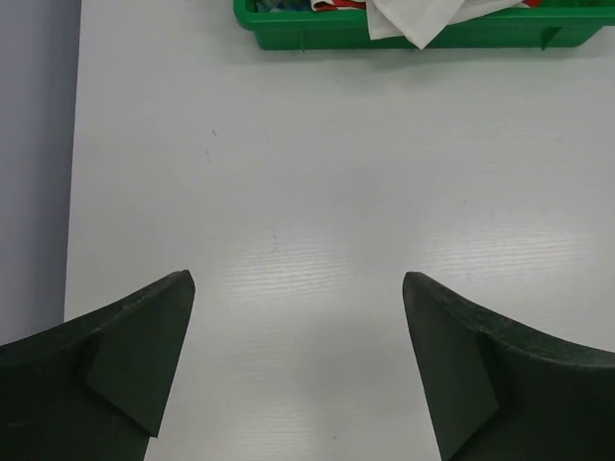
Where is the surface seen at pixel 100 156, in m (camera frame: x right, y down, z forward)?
(-0.213, -0.077, 0.401)

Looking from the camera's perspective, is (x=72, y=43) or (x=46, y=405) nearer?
(x=46, y=405)

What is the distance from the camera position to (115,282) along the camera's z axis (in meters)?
0.375

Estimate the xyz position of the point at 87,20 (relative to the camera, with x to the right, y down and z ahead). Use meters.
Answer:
(-0.244, -0.234, 0.434)

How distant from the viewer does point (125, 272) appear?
0.376m

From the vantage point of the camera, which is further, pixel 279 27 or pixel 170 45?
pixel 170 45

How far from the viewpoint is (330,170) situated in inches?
15.29

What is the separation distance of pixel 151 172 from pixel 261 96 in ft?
0.450

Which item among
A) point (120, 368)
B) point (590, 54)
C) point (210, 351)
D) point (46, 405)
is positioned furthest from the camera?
point (590, 54)

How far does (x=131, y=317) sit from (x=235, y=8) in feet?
1.123

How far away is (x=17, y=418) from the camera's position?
63mm

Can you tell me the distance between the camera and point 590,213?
1.210 feet

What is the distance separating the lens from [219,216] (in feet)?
1.258

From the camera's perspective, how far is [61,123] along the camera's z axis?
17.09 inches

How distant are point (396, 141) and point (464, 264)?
138 mm

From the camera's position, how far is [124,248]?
1.250 ft

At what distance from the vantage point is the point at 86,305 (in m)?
0.371

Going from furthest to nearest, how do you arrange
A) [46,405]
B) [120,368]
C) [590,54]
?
[590,54]
[120,368]
[46,405]

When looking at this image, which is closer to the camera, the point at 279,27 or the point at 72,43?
the point at 279,27

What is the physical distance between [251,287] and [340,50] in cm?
26.5

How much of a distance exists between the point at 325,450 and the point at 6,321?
30.5cm

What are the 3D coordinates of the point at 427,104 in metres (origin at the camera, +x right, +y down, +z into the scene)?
(0.123, -0.129, 0.398)

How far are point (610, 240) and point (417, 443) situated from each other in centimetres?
26.4
